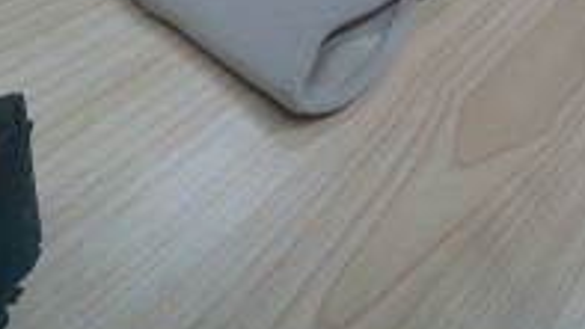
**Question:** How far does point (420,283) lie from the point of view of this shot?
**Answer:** About 141 mm.

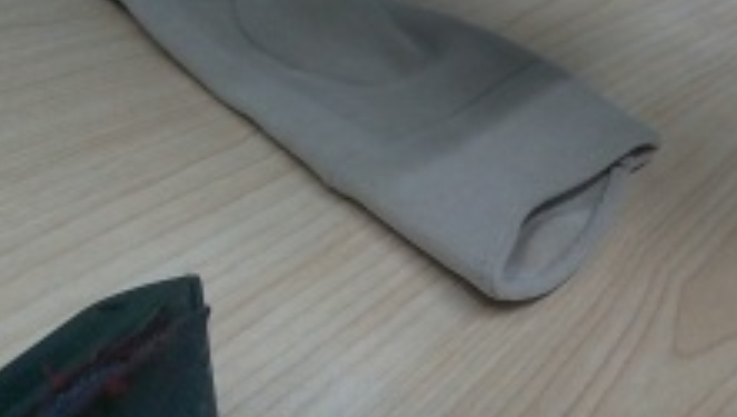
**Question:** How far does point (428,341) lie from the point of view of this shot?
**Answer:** About 156 mm.

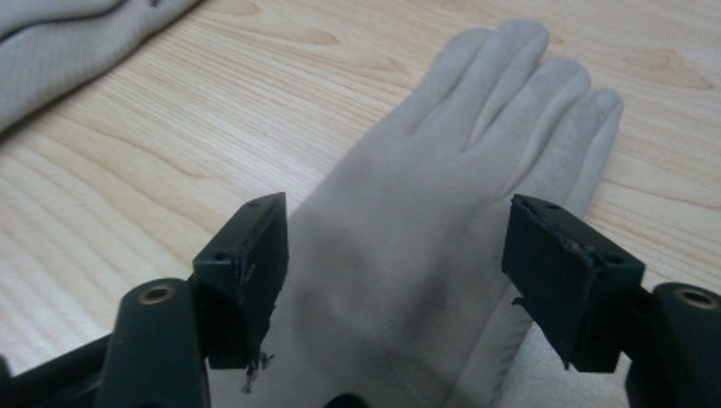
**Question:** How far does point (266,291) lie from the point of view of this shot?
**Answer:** About 80 mm.

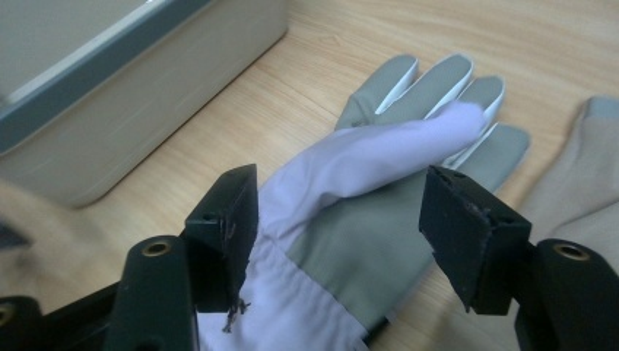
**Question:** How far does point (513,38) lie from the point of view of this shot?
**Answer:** About 263 mm.

